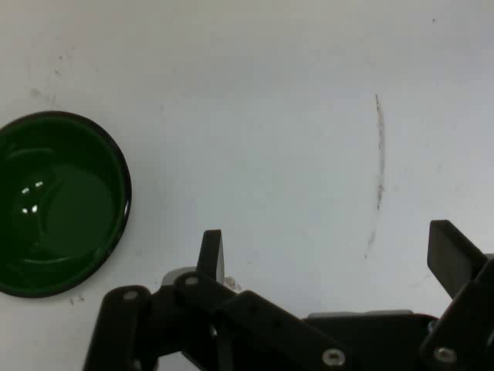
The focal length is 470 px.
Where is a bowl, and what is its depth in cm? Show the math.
Position in the image: (58, 205)
Edges: (65, 113), (65, 291)
Size in the image = 291 − 113 = 178 px
Physical size ≈ 14.3 cm
Depth = focal length × physical size / size in the image = 470 × 14.3 / 178 = 37.8 cm
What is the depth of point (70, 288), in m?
0.368
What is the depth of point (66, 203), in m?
0.389
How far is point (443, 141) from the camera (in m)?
0.375
